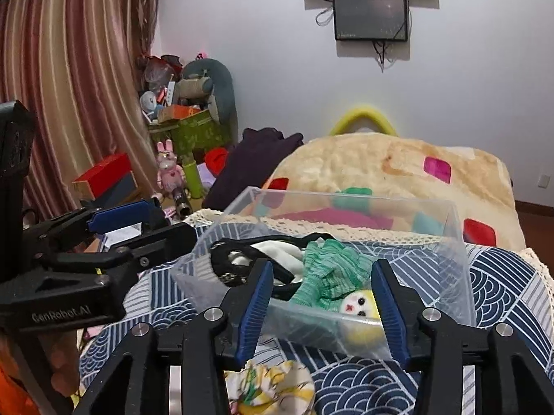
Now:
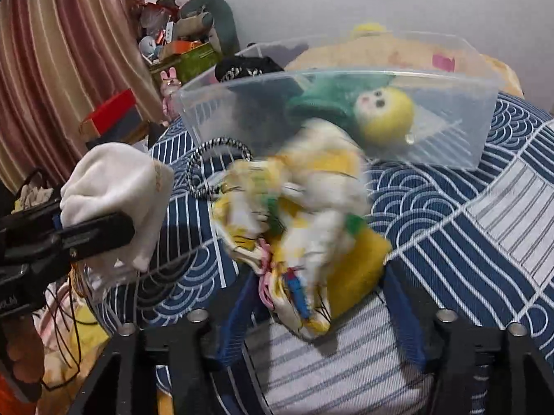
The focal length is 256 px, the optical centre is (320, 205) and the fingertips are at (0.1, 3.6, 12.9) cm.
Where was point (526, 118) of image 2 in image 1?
[500, 297]
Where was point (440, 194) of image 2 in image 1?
[402, 391]
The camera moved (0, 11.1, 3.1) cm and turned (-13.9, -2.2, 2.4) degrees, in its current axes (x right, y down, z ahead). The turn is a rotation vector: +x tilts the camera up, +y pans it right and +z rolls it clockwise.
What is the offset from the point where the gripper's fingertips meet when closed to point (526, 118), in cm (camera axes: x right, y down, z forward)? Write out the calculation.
In image 1: (500, 297)
Lens distortion: too large to triangulate
Estimated depth ≈ 16.6 cm
Right of the camera ≈ 18.9 cm
Down from the camera ≈ -7.9 cm
From the fingertips = (right, down, depth) - fingertips = (18.9, -7.9, 16.6) - (0.1, 3.6, 12.9) = (18.8, -11.5, 3.7) cm
Between the fingers? no
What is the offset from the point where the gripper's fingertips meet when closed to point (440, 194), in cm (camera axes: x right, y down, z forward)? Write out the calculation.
In image 1: (402, 391)
Lens distortion: too large to triangulate
Estimated depth ≈ 15.2 cm
Right of the camera ≈ 7.8 cm
Down from the camera ≈ -0.7 cm
From the fingertips = (right, down, depth) - fingertips = (7.8, -0.7, 15.2) - (0.1, 3.6, 12.9) = (7.7, -4.3, 2.3) cm
Between the fingers? no
